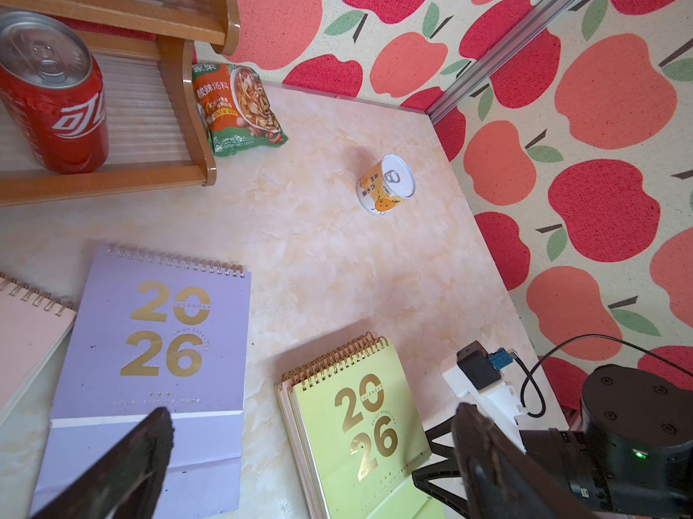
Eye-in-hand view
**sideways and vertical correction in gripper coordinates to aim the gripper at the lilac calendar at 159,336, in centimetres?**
13.9 cm left, 9.8 cm down

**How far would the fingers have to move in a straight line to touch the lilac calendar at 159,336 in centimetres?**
22.4 cm

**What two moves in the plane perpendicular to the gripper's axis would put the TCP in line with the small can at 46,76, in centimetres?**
17.5 cm left, 9.9 cm up

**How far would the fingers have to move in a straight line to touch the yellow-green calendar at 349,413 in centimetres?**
23.3 cm

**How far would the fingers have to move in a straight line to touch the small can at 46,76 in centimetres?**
25.8 cm

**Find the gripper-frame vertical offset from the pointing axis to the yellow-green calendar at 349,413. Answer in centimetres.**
18.5 cm down

